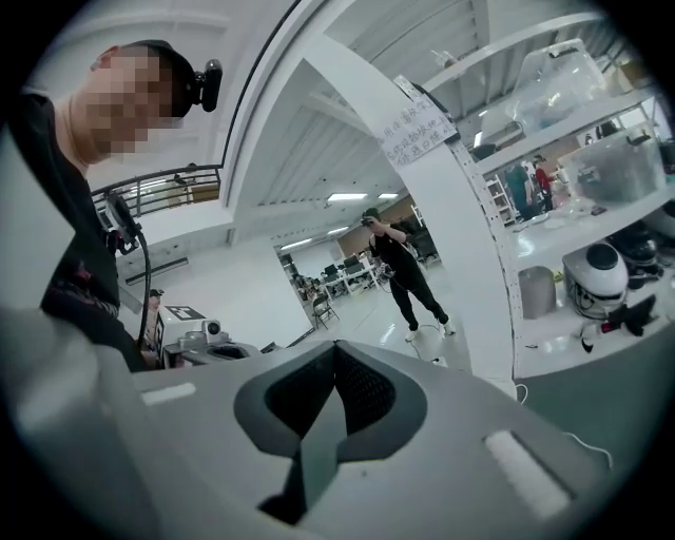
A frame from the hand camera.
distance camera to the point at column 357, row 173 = 3062 mm
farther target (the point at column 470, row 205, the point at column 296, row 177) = the point at column 296, row 177
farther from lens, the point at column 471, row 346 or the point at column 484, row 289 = the point at column 471, row 346
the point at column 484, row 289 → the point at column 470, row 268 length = 110 mm
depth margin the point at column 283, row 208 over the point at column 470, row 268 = 2366 mm
